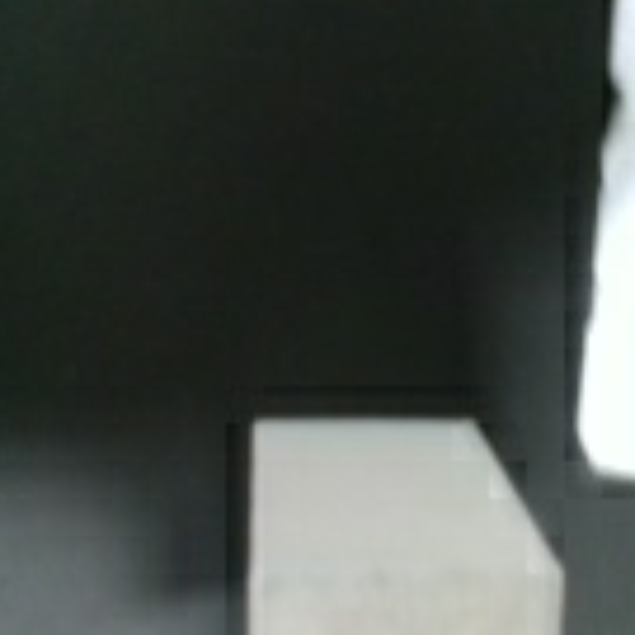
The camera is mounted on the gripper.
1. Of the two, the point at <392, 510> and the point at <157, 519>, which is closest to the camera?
Closer: the point at <392, 510>
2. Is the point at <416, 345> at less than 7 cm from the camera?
No.
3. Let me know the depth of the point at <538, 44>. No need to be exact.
About 10 cm.
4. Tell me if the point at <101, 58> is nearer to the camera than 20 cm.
Yes.
